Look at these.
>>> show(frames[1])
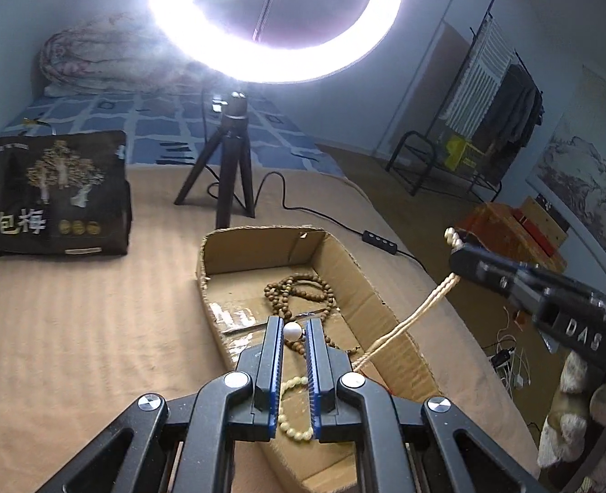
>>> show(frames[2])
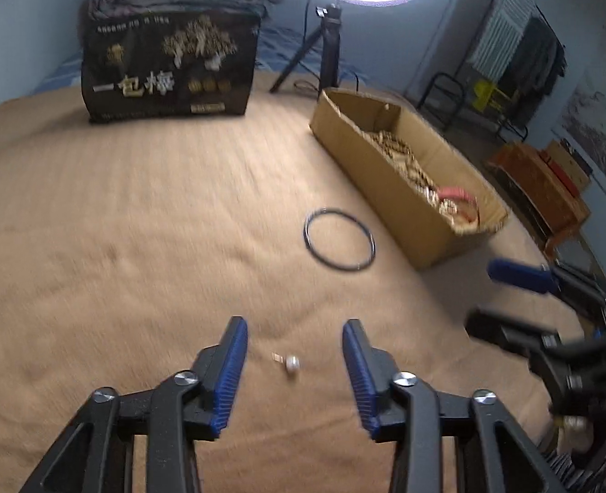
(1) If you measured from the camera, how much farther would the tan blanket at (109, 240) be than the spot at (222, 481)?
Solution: 7.2 cm
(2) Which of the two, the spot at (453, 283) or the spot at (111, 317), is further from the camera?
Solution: the spot at (453, 283)
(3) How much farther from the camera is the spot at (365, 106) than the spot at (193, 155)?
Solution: 10.9 cm
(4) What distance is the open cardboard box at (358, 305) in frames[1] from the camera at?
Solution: 32.0 cm
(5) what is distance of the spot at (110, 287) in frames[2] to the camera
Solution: 16.6 cm
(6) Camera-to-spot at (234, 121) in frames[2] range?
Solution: 34.4 cm
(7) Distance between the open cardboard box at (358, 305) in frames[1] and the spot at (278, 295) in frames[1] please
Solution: 9.4 cm
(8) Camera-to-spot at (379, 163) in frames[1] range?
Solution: 206.7 cm
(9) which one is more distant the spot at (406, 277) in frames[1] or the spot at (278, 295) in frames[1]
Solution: the spot at (406, 277) in frames[1]
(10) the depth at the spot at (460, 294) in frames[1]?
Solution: 113.6 cm
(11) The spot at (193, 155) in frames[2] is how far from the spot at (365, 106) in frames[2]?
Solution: 26.8 cm
